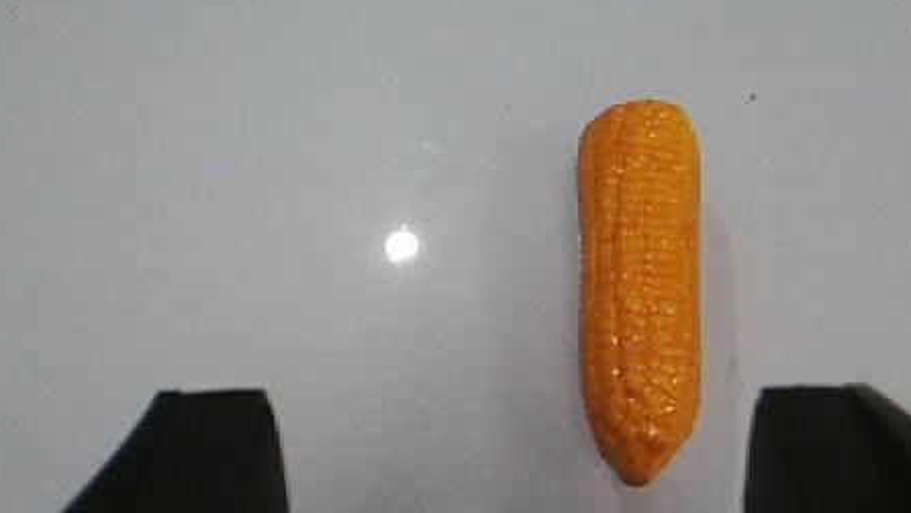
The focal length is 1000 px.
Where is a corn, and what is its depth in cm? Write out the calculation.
Pixel: (640, 156)
Opposite edges: (639, 101), (639, 483)
Size in the image = 483 - 101 = 382 px
Actual size ≈ 13.0 cm
Depth = focal length × actual size / size in the image = 1000 × 13.0 / 382 = 34.0 cm
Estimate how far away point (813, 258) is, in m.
0.36
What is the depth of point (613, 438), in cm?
30.4
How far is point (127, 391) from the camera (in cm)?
36.4
